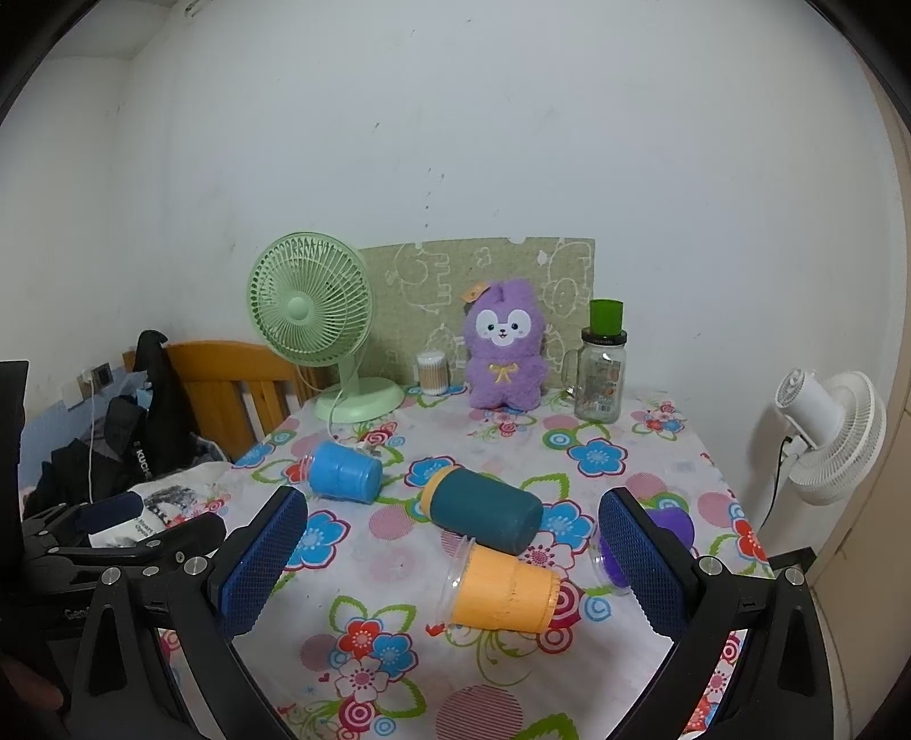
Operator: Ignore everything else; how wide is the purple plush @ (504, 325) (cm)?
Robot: Approx. 12.7 centimetres
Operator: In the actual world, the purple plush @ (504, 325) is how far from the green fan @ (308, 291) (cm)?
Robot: Approx. 31.3 centimetres
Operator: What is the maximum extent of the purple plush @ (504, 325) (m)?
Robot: Approx. 0.216 metres
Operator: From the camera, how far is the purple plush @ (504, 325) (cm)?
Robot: Approx. 56.5 centimetres
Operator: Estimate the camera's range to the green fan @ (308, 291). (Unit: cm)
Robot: Approx. 46.3 centimetres
